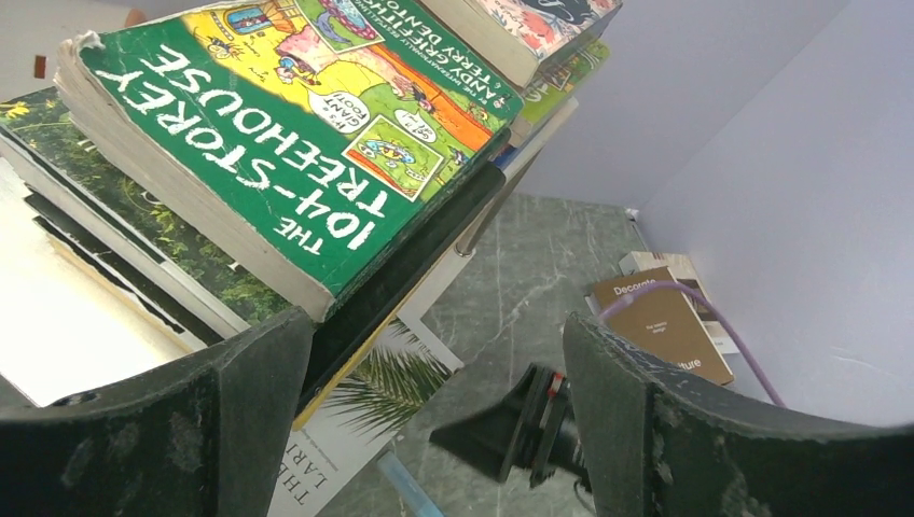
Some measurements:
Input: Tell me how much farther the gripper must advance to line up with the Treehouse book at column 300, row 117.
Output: 3.8 in
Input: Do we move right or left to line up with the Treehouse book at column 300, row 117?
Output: left
